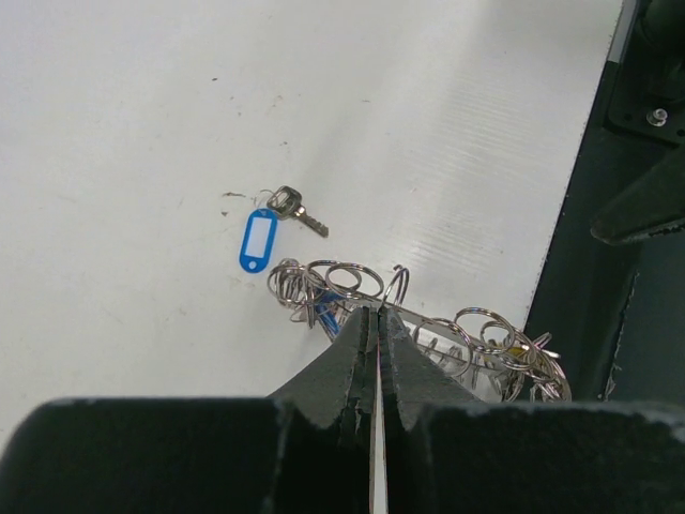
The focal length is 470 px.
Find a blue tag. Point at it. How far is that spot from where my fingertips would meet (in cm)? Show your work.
Where the fingertips would meet: pixel (379, 319), depth ≈ 14.9 cm
Blue tag: pixel (262, 218), depth ≈ 34.8 cm
Ahead = object depth − fingertip depth = 34.8 − 14.9 = 19.9 cm
Right of the fingertips ≈ -8.9 cm
Down from the fingertips ≈ -5.0 cm
Distance = √(ahead² + right² + down²) = √(19.9² + (-8.9)² + (-5.0)²) = 22.4 cm
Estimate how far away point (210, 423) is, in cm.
3.3
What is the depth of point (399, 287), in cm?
32.7
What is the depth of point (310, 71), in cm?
38.2
